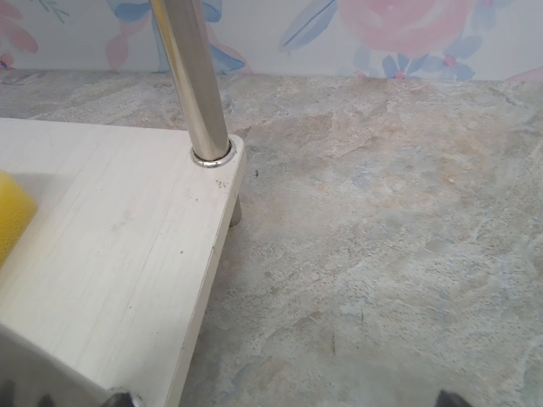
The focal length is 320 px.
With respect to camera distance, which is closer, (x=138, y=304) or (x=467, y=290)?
(x=138, y=304)

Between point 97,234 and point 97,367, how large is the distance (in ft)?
0.241

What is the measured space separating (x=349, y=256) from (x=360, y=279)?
20mm

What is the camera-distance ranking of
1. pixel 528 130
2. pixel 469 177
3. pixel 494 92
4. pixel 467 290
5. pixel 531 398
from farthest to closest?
pixel 494 92 → pixel 528 130 → pixel 469 177 → pixel 467 290 → pixel 531 398

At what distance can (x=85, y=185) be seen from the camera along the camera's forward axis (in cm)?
21.4

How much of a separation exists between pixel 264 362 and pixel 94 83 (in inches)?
15.19

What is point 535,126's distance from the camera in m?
0.324

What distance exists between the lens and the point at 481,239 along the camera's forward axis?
246 mm

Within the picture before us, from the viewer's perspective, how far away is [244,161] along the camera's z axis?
9.06 inches

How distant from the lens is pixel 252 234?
0.262m

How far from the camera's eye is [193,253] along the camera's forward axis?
17.6 centimetres

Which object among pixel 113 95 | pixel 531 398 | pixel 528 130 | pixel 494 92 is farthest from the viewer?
pixel 113 95

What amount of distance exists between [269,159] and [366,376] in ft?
0.653

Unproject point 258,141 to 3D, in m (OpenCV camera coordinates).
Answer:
(-0.014, -0.058, 0.333)

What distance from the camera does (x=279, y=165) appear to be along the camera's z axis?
1.018ft

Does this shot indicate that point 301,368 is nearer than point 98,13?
Yes

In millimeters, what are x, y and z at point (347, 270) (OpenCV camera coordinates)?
(57, 49, 236)

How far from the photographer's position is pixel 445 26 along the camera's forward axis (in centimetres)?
36.7

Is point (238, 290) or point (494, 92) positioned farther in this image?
point (494, 92)

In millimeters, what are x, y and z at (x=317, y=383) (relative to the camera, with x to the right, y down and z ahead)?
(28, 105, 189)

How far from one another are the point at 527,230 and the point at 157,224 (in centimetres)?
28.0

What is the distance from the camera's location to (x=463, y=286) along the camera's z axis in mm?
222

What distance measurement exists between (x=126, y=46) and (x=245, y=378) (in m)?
0.421
